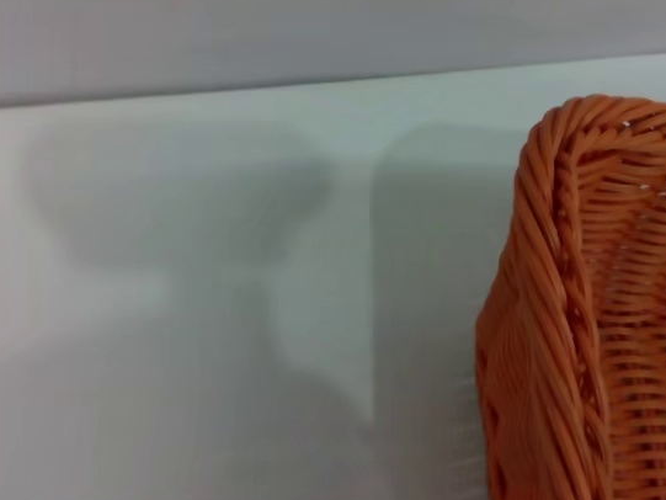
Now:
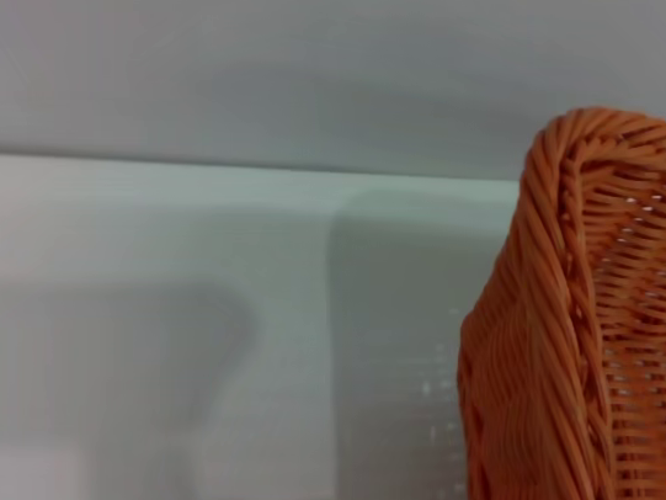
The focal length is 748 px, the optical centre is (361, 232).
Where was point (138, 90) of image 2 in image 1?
[92, 30]
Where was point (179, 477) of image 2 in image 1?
[188, 440]
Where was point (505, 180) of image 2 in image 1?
[527, 70]
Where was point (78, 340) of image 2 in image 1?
[70, 307]
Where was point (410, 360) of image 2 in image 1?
[425, 291]
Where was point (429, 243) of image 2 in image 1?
[441, 156]
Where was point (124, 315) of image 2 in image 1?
[116, 276]
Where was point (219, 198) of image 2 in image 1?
[206, 132]
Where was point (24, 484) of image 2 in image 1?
[32, 463]
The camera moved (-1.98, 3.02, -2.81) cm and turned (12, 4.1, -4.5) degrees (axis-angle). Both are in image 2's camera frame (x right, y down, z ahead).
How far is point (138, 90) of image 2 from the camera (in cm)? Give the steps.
Same point in image 1: (92, 30)
Lens distortion: small
Without the rotation = (92, 30) rotated by (-12, -4.1, 4.5) degrees = (52, 166)
Parallax in x = 52 - 138 = -86 px
Pixels from centre = 52 - 361 = -309 px
Depth = (focal length * move right - pixels from centre * move ahead) / parallax = (748 * (-1.98) - (-309) * (-2.81)) / (-86) = (-1481.04 - 868.29) / (-86) = -2349.33 / (-86) = 27.3 cm
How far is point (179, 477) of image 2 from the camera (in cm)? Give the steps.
Same point in image 1: (188, 440)
Lens distortion: small
Without the rotation = (188, 440) rotated by (-12, -4.1, 4.5) degrees = (89, 610)
Parallax in y = 610 - 477 = 133 px
Pixels from centre = 610 - 232 = 378 px
Depth = (focal length * move down - pixels from centre * move ahead) / parallax = (748 * 3.02 - 378 * (-2.81)) / 133 = (2258.96 - (-1062.18)) / 133 = 3321.14 / 133 = 25.0 cm
